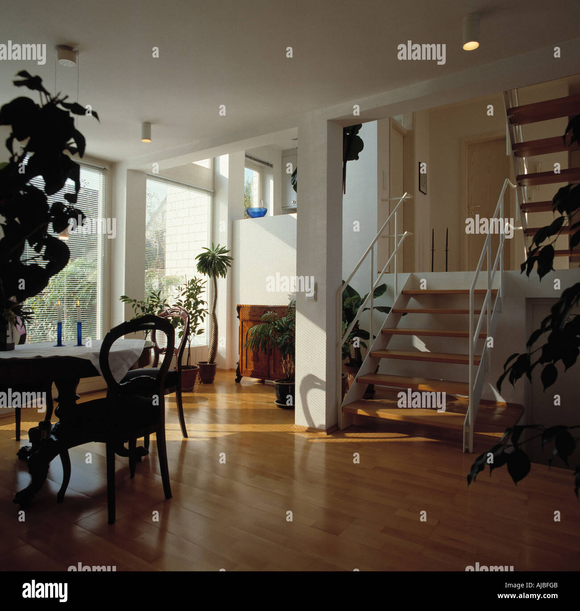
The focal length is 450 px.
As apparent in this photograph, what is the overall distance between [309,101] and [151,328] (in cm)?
228

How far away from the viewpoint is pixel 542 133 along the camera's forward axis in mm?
5973

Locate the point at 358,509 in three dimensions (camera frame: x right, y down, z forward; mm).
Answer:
(364, 1077, 2375)

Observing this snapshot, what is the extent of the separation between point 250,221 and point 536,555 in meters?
5.19

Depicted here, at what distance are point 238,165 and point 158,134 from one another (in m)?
2.46

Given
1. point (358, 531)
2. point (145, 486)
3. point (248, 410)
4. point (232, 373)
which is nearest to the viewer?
point (358, 531)

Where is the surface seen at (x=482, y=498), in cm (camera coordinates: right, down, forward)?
(107, 108, 251)

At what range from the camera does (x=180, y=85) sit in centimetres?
334

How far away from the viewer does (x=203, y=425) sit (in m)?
3.90

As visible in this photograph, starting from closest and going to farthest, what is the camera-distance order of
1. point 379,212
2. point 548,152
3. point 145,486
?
1. point 145,486
2. point 548,152
3. point 379,212

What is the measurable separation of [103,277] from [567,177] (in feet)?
15.8

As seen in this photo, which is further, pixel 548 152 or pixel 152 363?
pixel 152 363

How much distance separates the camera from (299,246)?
152 inches

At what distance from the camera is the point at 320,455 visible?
319cm

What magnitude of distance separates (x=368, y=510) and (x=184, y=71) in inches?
120

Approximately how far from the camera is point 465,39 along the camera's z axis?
2.52 metres

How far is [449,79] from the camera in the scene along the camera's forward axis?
3.12 meters

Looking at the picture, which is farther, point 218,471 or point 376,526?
point 218,471

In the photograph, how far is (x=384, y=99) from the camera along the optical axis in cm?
341

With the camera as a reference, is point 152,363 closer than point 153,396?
No

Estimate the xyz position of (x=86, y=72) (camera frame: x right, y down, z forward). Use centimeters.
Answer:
(-143, -164, 314)

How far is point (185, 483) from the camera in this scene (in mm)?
2697
